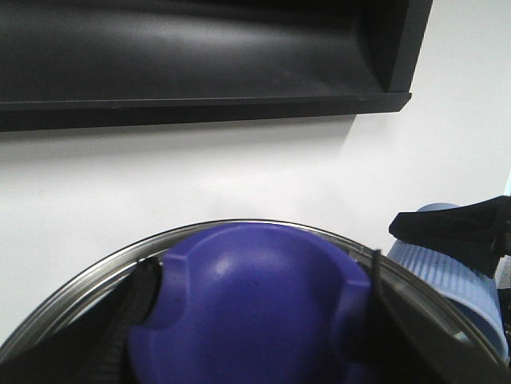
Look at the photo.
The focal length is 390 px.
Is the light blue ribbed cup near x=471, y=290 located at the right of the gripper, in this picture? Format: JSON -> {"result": true}
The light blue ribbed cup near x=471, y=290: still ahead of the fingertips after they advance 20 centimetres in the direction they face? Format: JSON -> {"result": false}
